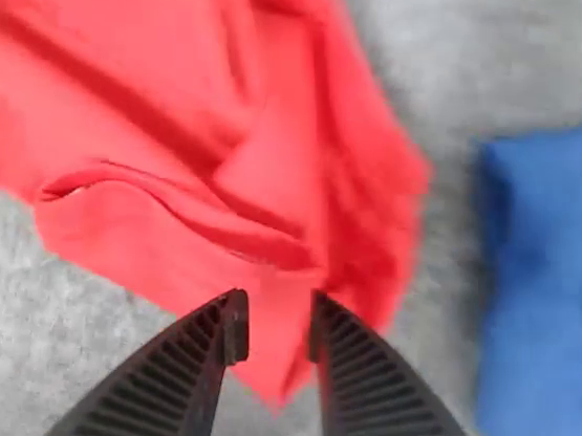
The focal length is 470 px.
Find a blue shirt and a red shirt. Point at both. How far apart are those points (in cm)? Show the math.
Blue shirt: pixel (550, 291), depth ≈ 18.2 cm
Red shirt: pixel (184, 133), depth ≈ 17.1 cm
Gap in the image plane ≈ 15.0 cm
Depth gap = 18.2 − 17.1 = 1.1 cm
Distance = √(gap in the image plane² + depth gap²) = √(15.0² + 1.1²) = 15.0 cm
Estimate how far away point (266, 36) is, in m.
0.16
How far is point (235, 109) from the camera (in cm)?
16.9
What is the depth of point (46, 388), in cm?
20.1
